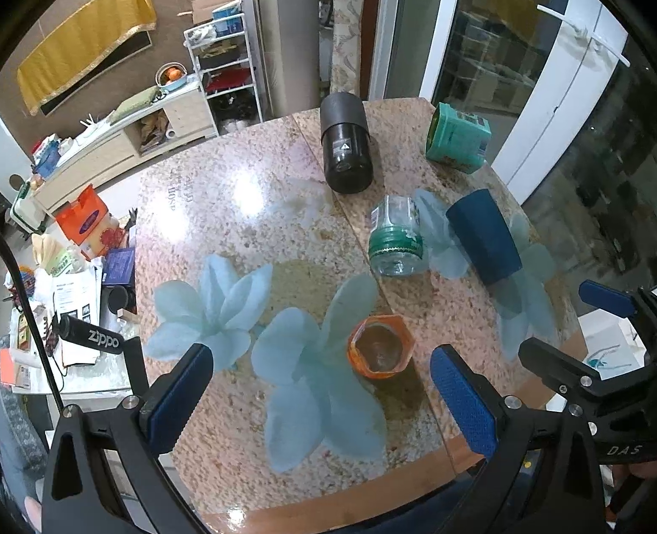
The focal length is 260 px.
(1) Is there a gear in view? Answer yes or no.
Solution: No
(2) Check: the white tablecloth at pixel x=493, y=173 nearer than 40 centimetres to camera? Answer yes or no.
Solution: White tablecloth not visible
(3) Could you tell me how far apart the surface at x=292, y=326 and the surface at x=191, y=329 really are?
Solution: 12.9 centimetres
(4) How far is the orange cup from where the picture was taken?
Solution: 28.0 centimetres
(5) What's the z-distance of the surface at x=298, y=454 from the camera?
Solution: 23.0 centimetres
